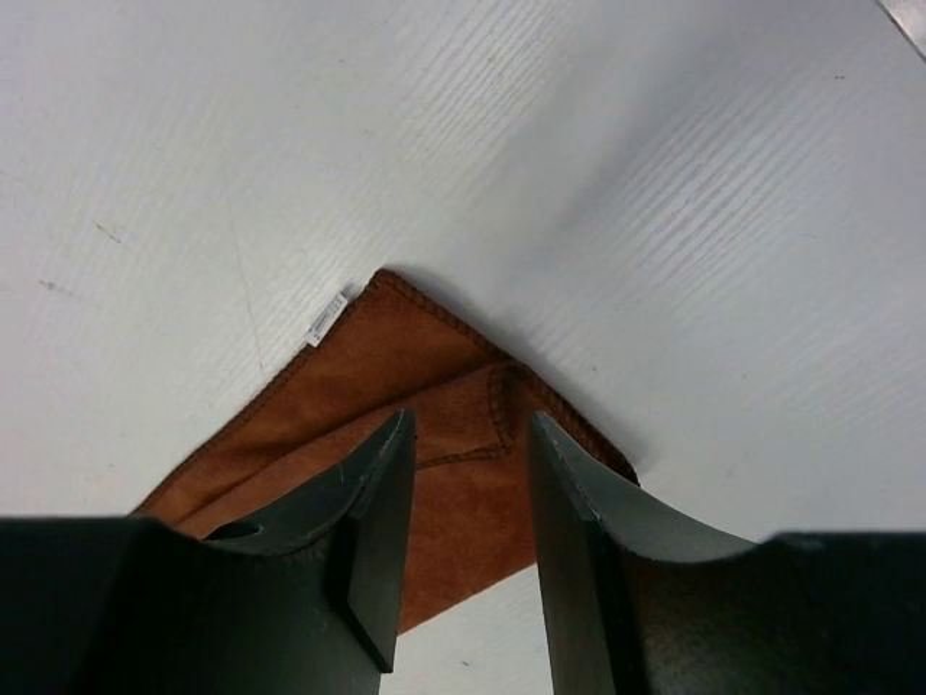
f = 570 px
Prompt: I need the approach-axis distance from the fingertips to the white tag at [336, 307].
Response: 6.9 centimetres

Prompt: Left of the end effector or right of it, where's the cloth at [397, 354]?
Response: left

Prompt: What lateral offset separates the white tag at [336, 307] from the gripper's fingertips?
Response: left by 5.1 centimetres

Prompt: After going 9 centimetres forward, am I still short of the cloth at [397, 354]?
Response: nope

